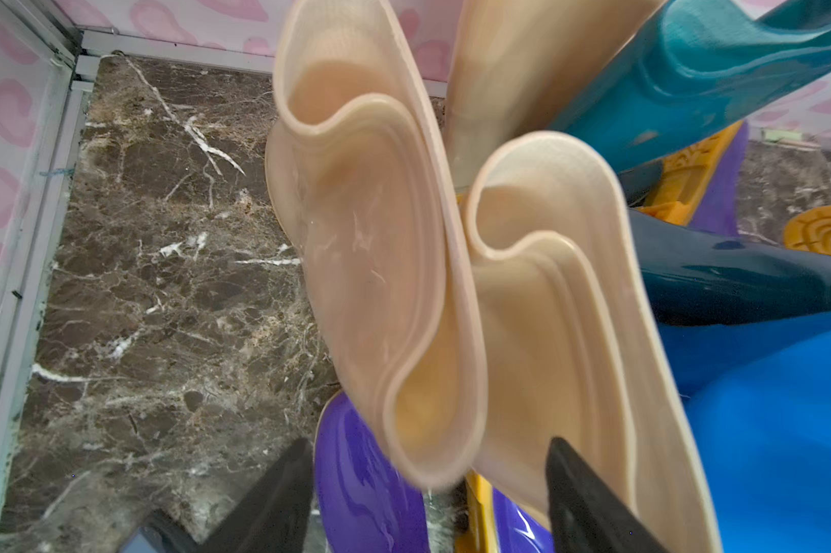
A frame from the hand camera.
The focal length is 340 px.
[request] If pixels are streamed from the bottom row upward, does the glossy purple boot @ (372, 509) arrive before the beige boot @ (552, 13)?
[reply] Yes.
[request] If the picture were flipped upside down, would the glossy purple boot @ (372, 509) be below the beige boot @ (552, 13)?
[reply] No.
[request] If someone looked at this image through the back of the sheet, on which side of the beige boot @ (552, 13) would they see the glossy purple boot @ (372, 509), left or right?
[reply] Right.
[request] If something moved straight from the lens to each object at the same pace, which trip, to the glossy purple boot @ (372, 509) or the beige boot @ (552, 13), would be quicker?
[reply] The beige boot.
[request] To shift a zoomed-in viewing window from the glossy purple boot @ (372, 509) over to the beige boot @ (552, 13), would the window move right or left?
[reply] Right.
